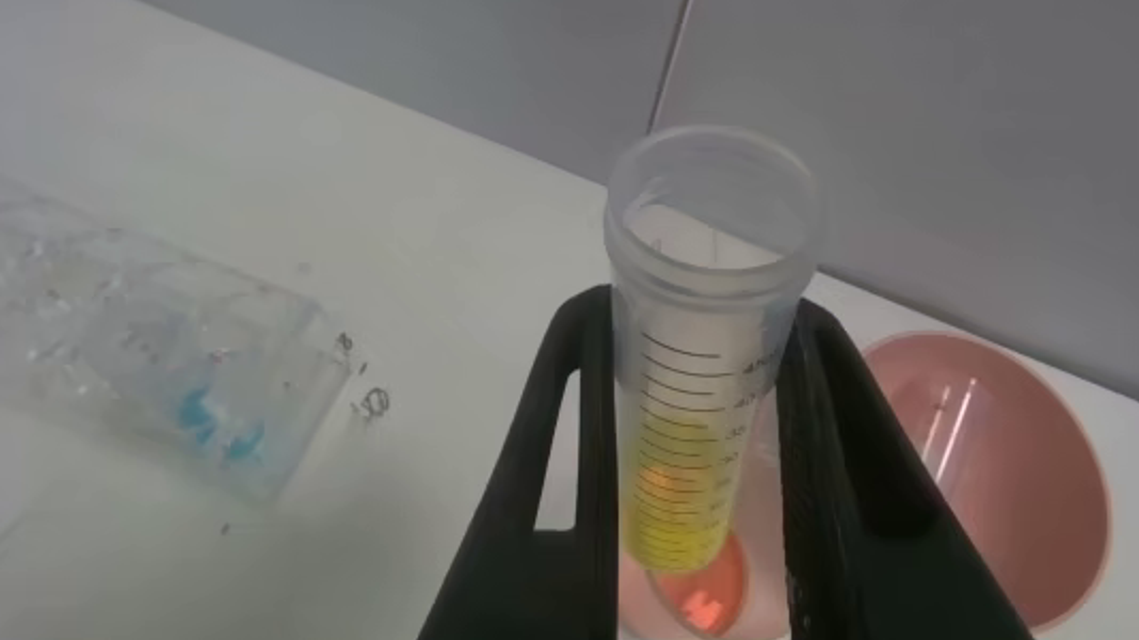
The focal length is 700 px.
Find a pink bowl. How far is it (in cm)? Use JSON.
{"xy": [1027, 491], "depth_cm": 36.6}
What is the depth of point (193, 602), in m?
0.31
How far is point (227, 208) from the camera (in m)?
0.40
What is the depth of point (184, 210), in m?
0.39
